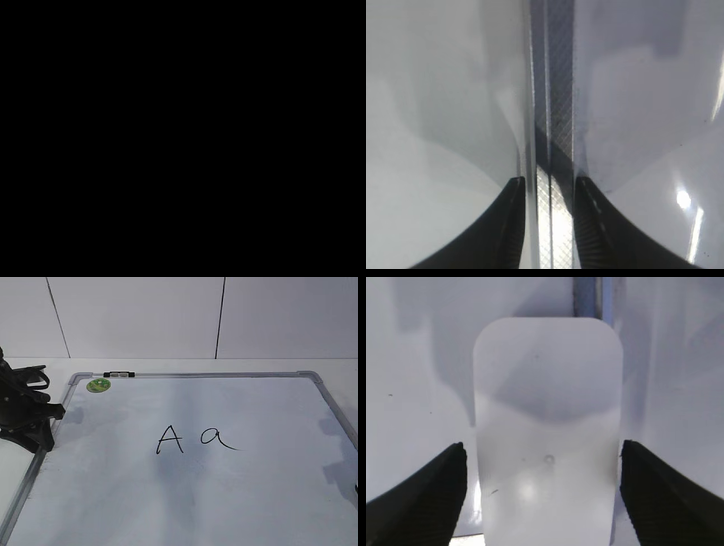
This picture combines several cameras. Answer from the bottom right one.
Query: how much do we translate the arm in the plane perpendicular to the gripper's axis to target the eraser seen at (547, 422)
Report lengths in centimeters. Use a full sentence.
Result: Getting the TCP in line with the eraser seen at (547, 422) takes 0.2 cm right and 1.6 cm up.
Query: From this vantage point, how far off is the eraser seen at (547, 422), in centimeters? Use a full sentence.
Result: In camera coordinates, the eraser seen at (547, 422) has a depth of 11.7 cm.
